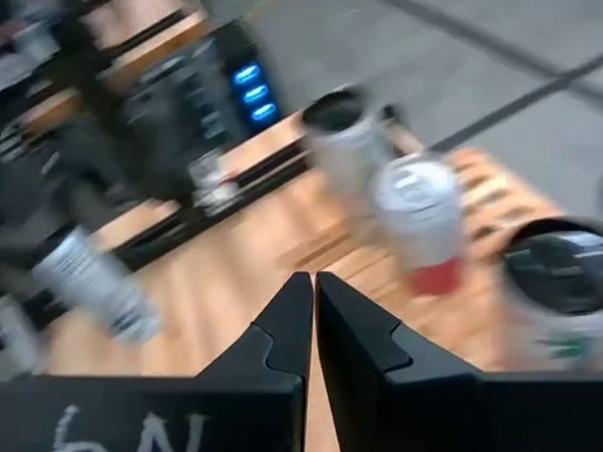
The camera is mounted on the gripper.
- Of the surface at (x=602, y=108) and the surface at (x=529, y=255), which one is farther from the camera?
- the surface at (x=602, y=108)
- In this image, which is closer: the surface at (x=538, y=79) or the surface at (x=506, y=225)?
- the surface at (x=506, y=225)
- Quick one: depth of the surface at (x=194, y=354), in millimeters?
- 614 millimetres
